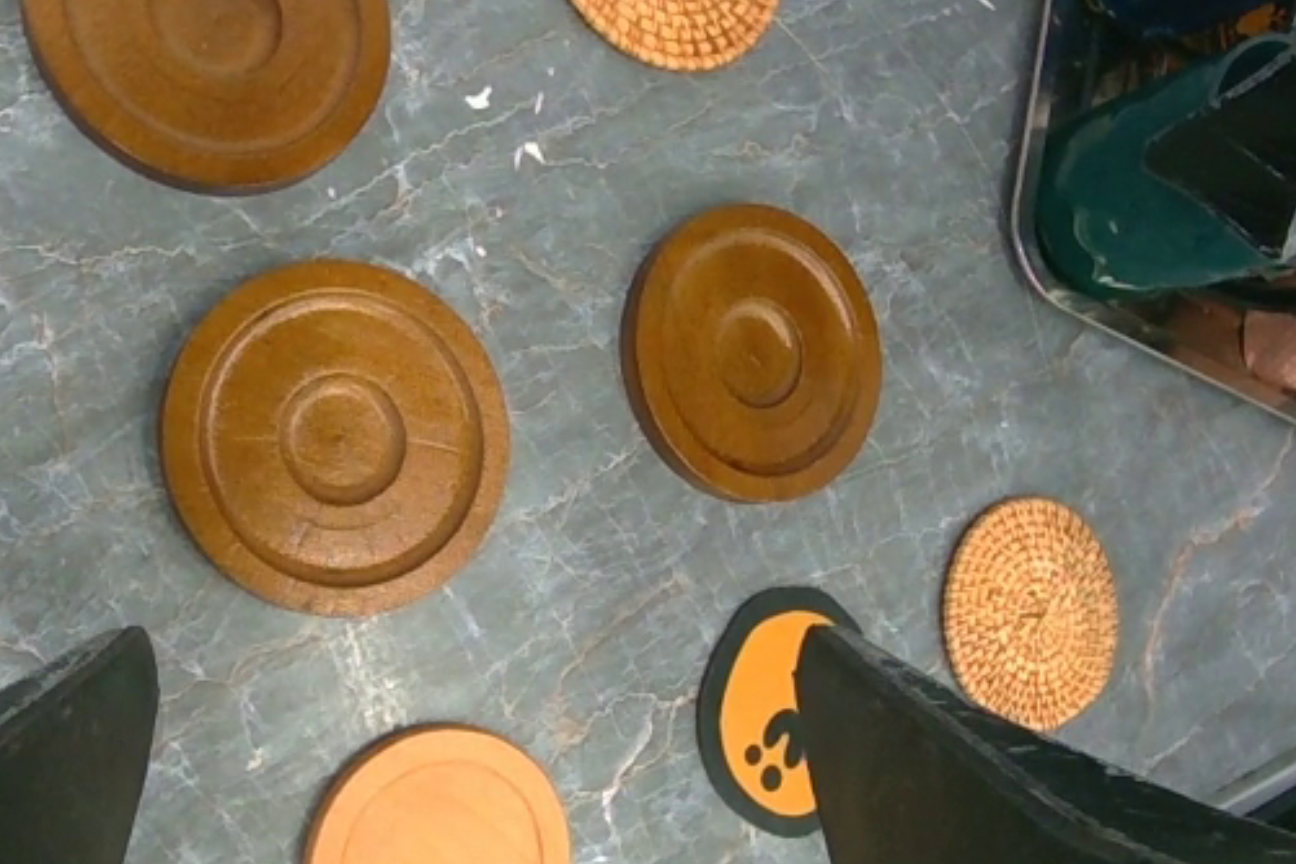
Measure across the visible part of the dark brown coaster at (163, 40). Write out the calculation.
Actual size ≈ 10.6 cm
Edges: (32, 40), (389, 40)
Size in pixels = 389 - 32 = 357 px
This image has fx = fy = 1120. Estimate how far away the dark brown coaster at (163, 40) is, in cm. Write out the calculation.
Depth = focal length * actual size / size in pixels = 1120 * 10.6 / 357 = 33.3 cm
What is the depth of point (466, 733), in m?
0.36
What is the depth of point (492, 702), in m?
0.37
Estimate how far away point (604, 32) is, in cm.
39.4
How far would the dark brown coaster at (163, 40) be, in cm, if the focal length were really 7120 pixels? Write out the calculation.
Depth = focal length * actual size / size in pixels = 7120 * 10.6 / 357 = 211.4 cm
